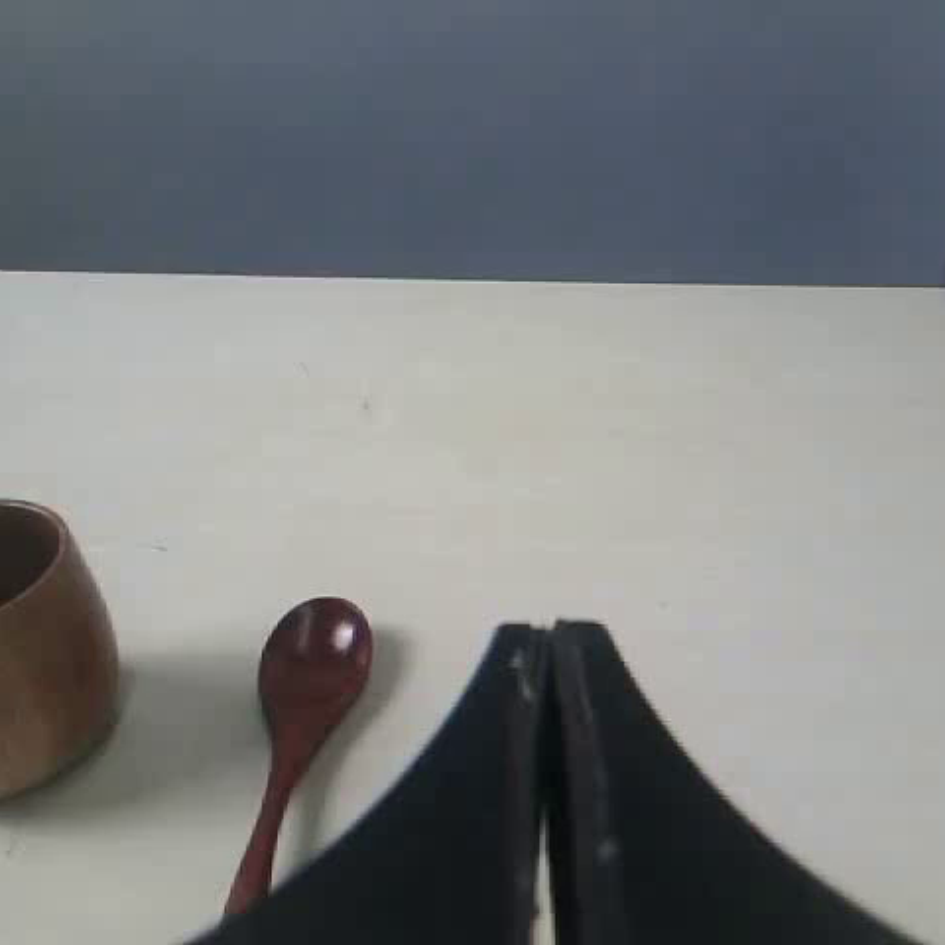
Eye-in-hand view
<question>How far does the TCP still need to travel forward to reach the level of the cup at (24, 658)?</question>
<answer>5.8 in.</answer>
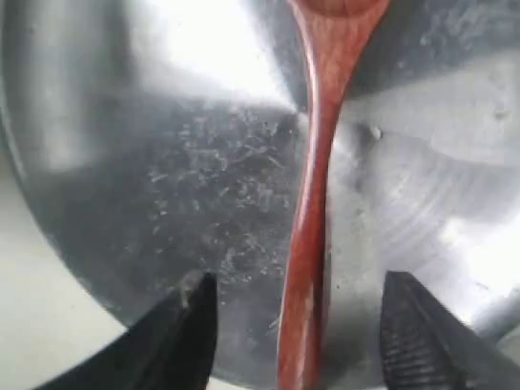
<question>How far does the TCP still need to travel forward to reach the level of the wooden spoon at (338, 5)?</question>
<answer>1.1 in.</answer>
